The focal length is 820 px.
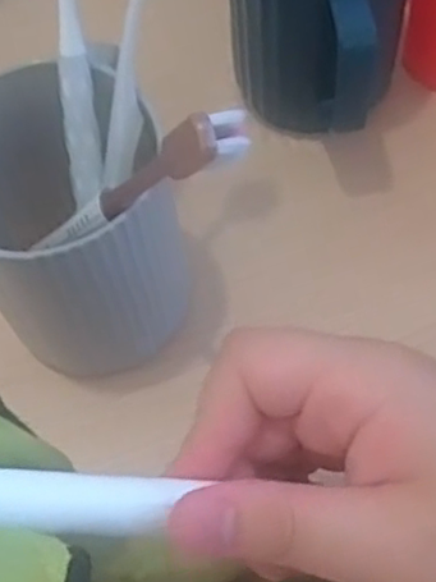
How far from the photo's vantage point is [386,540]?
0.667 ft

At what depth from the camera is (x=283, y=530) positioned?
203 mm

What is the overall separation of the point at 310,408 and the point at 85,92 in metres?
0.15

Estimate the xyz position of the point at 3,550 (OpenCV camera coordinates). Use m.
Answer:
(-0.049, 0.060, 0.184)

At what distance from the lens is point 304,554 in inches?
8.01

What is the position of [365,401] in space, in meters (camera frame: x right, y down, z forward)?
(0.039, 0.029, 0.211)

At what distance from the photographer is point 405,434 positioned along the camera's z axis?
20.7cm

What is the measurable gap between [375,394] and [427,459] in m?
0.02

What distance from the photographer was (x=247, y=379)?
8.59 inches

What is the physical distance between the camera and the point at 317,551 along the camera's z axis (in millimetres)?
204

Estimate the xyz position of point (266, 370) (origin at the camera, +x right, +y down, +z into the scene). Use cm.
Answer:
(1.3, 2.2, 21.8)

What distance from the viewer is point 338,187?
395 mm

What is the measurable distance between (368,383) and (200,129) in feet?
0.26

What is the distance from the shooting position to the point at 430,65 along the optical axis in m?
0.41

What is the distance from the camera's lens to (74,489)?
0.677 ft

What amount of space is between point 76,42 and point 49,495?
163 millimetres
